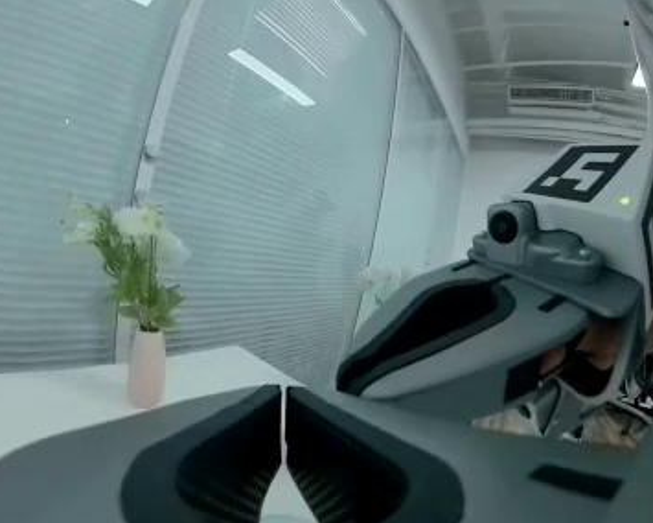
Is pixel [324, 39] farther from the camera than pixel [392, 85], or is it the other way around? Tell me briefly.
pixel [392, 85]

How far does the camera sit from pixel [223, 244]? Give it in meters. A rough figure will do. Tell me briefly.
Maybe 0.7 metres.

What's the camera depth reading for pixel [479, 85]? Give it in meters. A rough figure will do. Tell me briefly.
Around 2.8 metres.

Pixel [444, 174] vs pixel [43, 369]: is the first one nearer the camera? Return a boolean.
false

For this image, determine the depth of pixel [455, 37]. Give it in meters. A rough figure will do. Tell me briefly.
The camera is 2.3 metres from pixel [455, 37].

